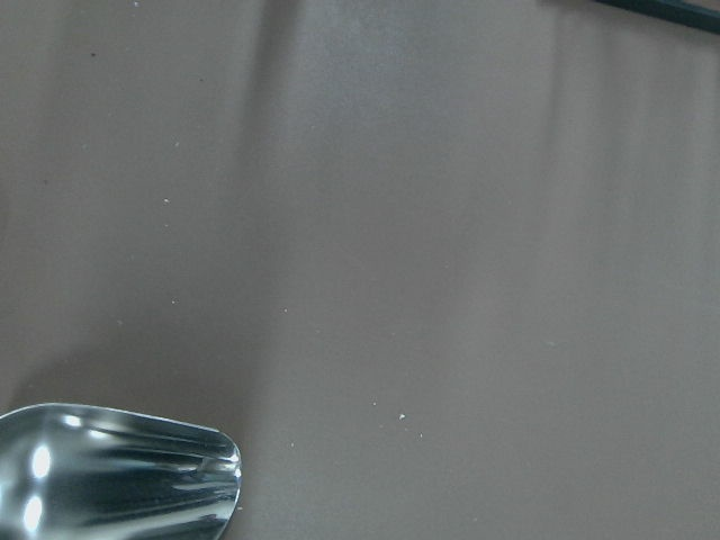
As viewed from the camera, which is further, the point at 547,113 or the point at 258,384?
the point at 547,113

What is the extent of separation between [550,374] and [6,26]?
0.416m

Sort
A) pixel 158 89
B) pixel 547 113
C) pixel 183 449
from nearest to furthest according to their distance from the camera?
pixel 183 449 → pixel 158 89 → pixel 547 113

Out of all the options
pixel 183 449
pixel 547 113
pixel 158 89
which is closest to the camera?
pixel 183 449

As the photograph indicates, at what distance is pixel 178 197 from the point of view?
13.01 inches

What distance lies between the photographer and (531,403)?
0.341 metres

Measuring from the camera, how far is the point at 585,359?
346mm

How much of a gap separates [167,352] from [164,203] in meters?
0.094

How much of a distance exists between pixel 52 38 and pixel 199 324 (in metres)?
0.205

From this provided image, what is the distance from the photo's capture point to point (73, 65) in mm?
330

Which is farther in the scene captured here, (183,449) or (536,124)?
(536,124)

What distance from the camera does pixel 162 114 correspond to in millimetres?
333

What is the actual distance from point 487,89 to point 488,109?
0.014 meters

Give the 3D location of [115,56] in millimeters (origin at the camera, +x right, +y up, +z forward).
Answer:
(-158, 136, 333)

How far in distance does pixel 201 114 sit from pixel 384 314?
17.5 centimetres

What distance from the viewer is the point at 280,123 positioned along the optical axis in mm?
339

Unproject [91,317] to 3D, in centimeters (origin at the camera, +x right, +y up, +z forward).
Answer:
(-16.7, -3.1, 32.1)

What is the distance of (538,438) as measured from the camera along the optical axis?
34.0 centimetres

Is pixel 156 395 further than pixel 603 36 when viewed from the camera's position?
No

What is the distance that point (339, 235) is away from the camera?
33.8 centimetres

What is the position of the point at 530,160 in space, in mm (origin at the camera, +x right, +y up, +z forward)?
(114, 73, 352)

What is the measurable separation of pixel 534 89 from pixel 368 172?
5.09 inches

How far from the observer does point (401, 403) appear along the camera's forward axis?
1.095 ft
